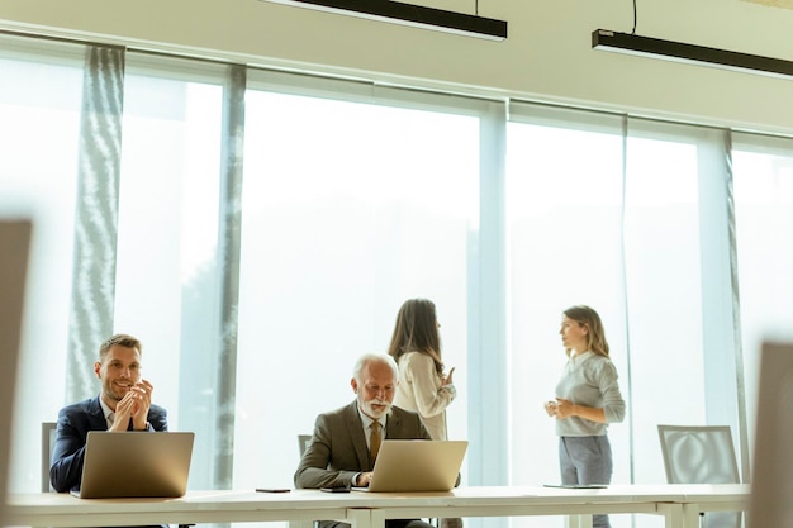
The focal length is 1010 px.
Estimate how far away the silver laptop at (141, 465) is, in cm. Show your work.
Opposite edges: (82, 465), (191, 463)
Physical size ≈ 33.6 cm
Size in the image = sqrt((191 - 82)^2 + (465 - 463)^2) = 109 px
Distance = focal length * physical size / size in the image = 1010 * 33.6 / 109 = 311.3 cm
